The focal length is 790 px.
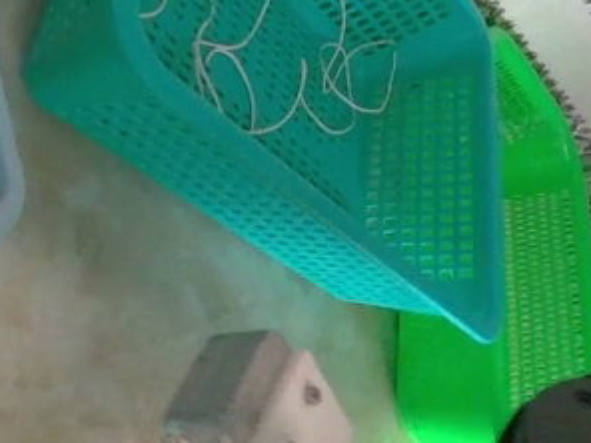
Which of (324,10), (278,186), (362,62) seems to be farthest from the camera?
(362,62)

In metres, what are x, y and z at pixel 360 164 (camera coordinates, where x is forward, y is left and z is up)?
(0.591, -0.049, 0.043)

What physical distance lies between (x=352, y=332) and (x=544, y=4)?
1.075 ft

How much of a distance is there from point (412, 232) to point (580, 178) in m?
0.333

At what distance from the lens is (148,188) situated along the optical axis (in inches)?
16.39

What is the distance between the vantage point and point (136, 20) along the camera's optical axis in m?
0.271

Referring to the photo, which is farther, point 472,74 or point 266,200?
point 472,74

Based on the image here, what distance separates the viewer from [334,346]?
54.0 cm

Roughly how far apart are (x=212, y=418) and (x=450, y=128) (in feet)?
1.345

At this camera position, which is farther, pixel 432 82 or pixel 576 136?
pixel 576 136

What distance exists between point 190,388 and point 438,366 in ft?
1.193

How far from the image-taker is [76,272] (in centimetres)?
37.0

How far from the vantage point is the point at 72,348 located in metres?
0.362

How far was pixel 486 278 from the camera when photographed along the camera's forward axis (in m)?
0.518

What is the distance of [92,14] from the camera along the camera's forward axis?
11.77 inches

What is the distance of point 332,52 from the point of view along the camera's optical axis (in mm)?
589

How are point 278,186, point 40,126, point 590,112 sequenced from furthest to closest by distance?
1. point 590,112
2. point 40,126
3. point 278,186

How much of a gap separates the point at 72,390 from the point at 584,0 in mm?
517

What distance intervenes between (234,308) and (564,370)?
40.5 cm

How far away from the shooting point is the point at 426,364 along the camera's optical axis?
1.876 ft

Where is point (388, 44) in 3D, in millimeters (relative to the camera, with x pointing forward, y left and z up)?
(603, -73, 138)

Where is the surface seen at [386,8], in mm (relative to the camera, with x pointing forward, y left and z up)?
(572, -68, 158)

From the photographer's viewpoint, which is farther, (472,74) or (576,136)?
(576,136)
